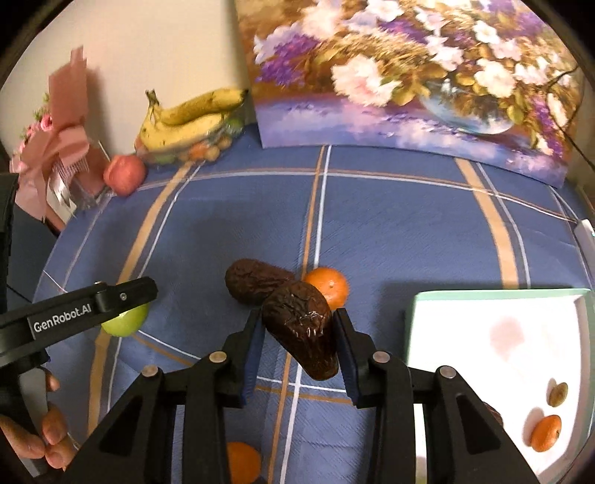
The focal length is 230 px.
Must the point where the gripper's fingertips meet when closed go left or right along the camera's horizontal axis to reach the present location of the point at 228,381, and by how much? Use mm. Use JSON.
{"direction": "left", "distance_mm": 25}

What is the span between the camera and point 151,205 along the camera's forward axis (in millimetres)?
284

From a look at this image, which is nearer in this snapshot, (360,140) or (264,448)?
(264,448)

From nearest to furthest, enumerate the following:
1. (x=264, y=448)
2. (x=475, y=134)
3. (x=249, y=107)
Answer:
1. (x=264, y=448)
2. (x=475, y=134)
3. (x=249, y=107)

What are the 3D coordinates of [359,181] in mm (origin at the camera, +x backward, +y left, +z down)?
(-239, -71, -83)

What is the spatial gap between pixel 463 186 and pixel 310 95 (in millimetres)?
225

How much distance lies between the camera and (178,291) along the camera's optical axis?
20.2cm

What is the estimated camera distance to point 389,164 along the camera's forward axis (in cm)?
25.1

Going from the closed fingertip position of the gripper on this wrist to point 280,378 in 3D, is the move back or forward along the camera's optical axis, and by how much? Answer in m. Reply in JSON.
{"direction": "forward", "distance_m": 0.022}

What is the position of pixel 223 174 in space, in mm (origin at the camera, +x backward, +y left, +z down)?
(-287, 100, -110)

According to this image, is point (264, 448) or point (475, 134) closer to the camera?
point (264, 448)

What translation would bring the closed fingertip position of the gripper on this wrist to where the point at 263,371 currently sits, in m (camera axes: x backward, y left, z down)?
(-0.027, 0.026, 0.051)

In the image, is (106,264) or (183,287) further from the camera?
(106,264)

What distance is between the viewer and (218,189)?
0.887 feet

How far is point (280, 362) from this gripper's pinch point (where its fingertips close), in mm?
54

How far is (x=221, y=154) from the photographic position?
31.4 cm

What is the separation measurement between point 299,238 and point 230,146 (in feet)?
0.743

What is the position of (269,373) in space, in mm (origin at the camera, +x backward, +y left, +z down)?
(-155, 21, 89)

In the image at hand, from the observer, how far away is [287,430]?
12.9cm

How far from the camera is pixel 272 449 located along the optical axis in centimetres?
12.1

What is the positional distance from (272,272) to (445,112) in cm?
29.7

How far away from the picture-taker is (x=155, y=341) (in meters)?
0.177

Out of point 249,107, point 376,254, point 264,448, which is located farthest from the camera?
point 249,107

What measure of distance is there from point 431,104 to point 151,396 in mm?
362

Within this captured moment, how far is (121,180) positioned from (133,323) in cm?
29.9

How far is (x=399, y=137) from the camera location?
0.256 metres

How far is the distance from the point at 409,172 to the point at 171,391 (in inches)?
11.54
